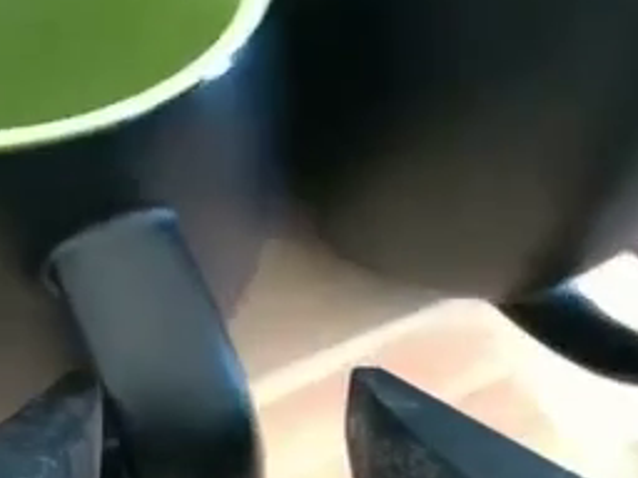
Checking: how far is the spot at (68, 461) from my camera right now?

The depth is 7.7 cm.

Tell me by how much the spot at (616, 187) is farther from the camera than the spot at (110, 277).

It's 5.8 cm deeper.

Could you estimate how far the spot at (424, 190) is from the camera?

Close to 16.4 cm.

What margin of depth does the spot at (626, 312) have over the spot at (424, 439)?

My estimate is 34.2 cm.

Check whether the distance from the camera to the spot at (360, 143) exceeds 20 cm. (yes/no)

no

